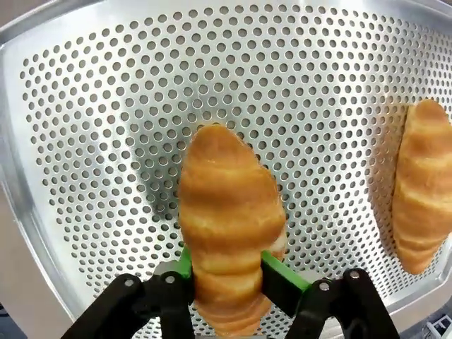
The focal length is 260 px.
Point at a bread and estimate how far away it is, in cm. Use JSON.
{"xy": [231, 211], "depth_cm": 10.4}
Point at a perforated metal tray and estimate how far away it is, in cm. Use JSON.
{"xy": [110, 84], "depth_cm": 12.2}
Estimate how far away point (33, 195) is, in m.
0.135
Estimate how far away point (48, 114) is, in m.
0.122
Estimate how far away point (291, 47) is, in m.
0.125
